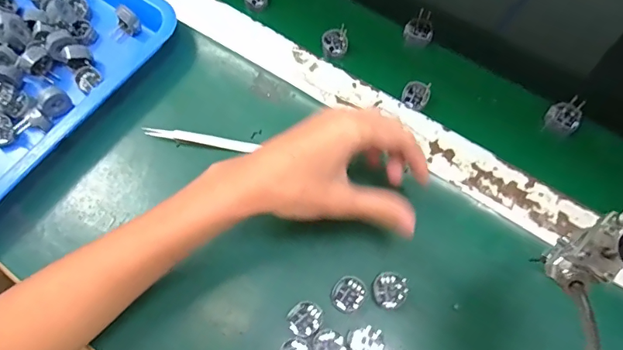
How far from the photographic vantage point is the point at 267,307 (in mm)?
357

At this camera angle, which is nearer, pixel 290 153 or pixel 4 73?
pixel 290 153

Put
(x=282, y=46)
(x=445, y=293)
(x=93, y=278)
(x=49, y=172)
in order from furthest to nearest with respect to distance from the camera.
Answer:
(x=282, y=46) → (x=49, y=172) → (x=445, y=293) → (x=93, y=278)

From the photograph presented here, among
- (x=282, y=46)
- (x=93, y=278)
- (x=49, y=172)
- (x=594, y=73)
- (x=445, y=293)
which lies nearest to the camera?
(x=93, y=278)

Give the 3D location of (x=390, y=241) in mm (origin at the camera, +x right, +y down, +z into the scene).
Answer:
(67, 57, 376)

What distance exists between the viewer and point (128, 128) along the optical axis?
0.434 m

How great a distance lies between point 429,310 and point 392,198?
0.101m

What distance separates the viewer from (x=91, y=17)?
485 mm

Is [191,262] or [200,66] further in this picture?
[200,66]

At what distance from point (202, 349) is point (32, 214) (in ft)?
0.678

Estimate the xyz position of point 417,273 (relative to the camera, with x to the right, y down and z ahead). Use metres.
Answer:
(0.086, 0.082, 0.364)

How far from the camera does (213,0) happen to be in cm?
50.1

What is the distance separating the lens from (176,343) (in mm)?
337

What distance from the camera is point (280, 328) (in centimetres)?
35.0

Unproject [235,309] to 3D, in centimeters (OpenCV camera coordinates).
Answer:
(-6.2, 11.1, 35.5)

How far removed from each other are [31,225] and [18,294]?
0.401ft

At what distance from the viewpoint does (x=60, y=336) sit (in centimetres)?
27.9

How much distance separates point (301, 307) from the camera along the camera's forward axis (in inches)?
13.61

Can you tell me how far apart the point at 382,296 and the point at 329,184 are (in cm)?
10.7

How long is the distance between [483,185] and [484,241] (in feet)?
0.178

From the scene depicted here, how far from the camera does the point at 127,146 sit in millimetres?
423

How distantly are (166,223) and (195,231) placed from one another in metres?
0.022
